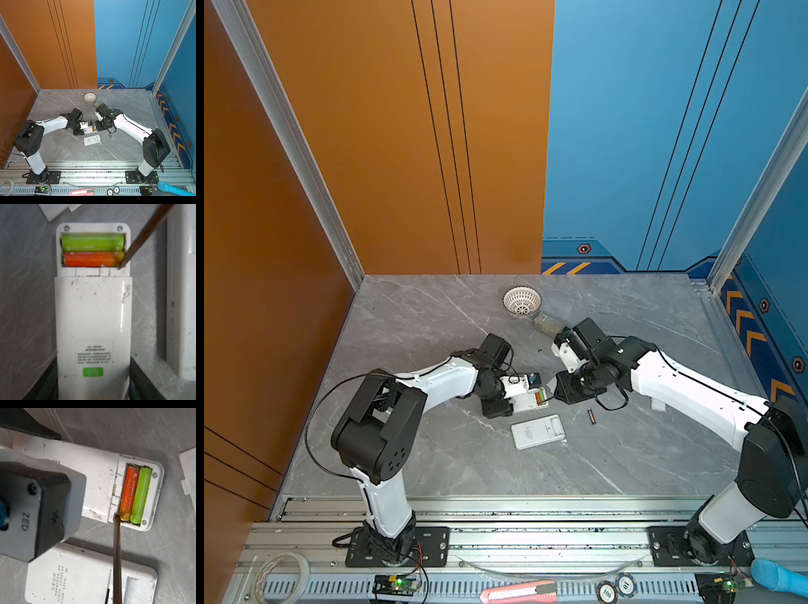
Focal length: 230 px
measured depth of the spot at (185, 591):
19cm
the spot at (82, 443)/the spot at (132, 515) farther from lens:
the spot at (82, 443)
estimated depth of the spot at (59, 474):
10cm
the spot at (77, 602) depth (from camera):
21cm
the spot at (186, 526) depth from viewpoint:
19cm
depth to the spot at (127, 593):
20cm
